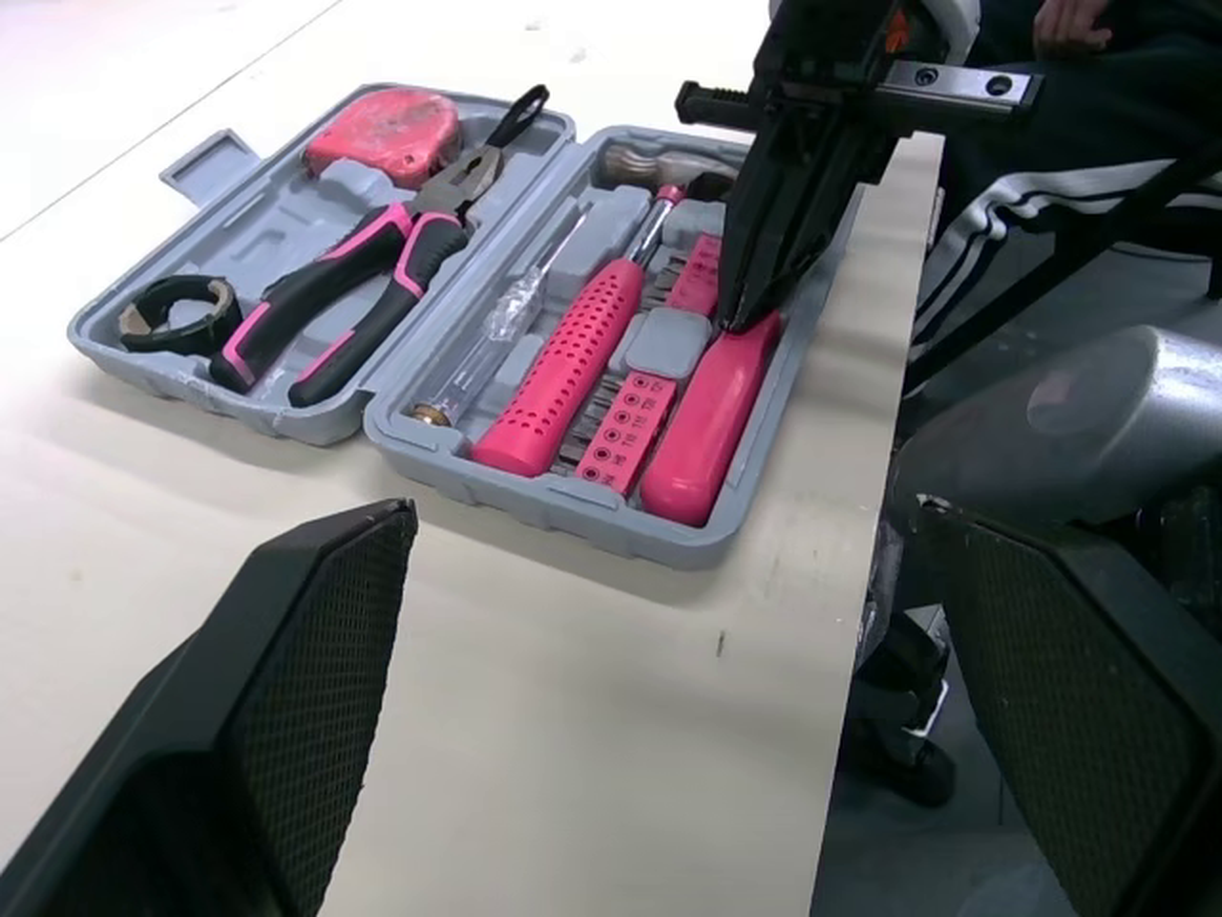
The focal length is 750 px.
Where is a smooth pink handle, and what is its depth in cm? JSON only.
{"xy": [684, 476], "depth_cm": 21.0}
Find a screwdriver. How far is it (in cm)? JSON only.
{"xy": [451, 383], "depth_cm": 24.7}
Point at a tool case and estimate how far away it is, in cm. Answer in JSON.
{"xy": [270, 218], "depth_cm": 32.3}
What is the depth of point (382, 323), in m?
0.259
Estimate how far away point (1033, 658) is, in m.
0.076
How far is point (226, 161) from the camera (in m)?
0.317
